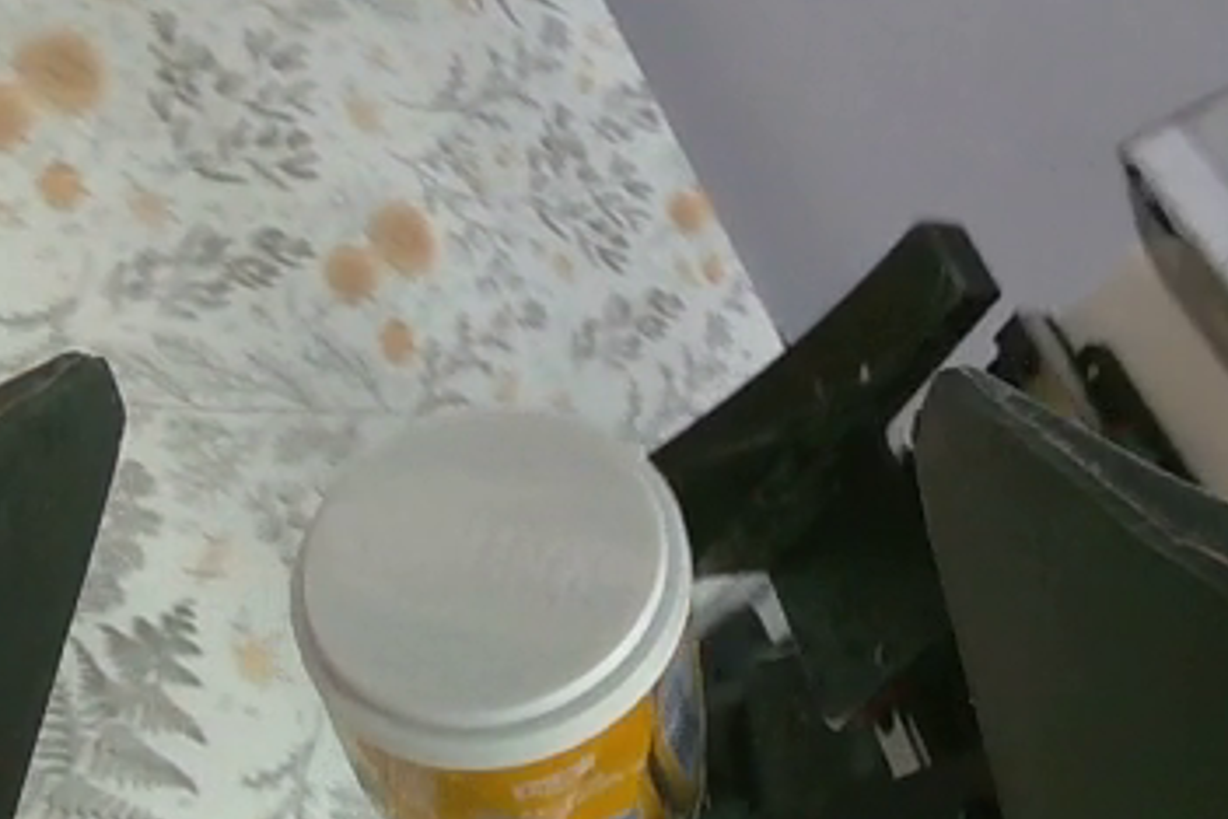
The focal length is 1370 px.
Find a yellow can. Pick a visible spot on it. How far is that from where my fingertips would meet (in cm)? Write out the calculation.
Where the fingertips would meet: at (501, 382), depth ≈ 14.9 cm
Yellow can: at (491, 579), depth ≈ 22.0 cm
Forward = object depth - fingertip depth = 22.0 - 14.9 = 7.1 cm
Right of the fingertips ≈ -0.3 cm
Down from the fingertips ≈ 4.1 cm
Distance = √(forward² + right² + down²) = √(7.1² + (-0.3)² + 4.1²) = 8.2 cm
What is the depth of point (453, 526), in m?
0.229
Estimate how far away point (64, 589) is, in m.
0.137
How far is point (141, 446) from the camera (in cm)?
54.7
